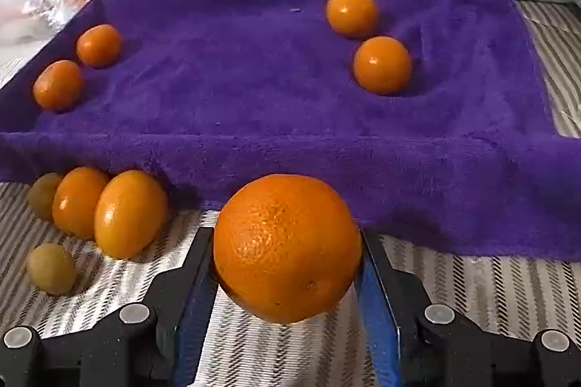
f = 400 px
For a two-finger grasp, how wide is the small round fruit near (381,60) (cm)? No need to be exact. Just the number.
3
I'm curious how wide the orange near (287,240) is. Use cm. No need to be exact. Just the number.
4
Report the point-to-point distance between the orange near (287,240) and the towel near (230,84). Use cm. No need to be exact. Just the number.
16
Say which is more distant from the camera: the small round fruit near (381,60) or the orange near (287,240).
small round fruit
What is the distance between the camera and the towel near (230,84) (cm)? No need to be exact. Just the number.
25
